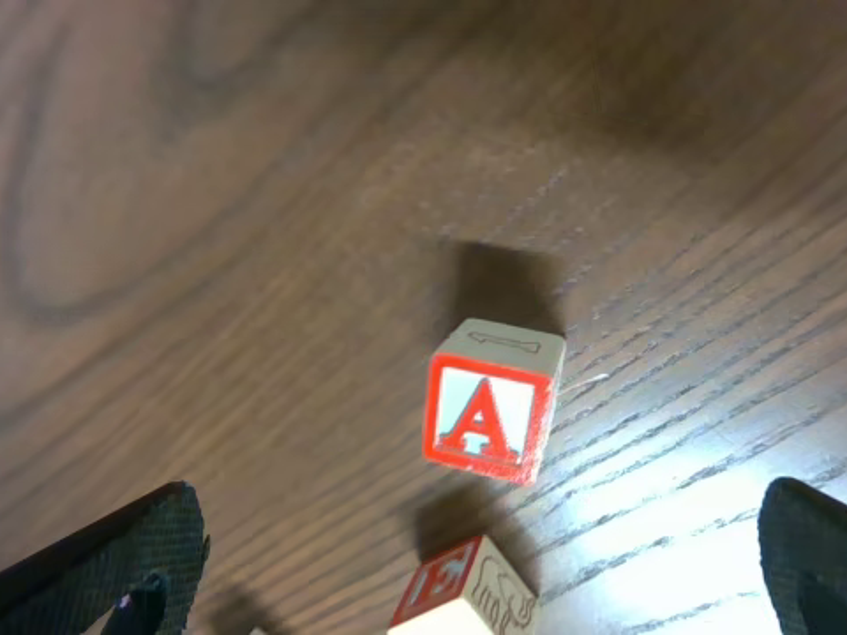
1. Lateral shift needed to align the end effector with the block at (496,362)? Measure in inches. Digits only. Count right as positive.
+0.2
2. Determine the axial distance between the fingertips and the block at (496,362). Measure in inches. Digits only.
1.8
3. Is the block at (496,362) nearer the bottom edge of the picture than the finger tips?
no
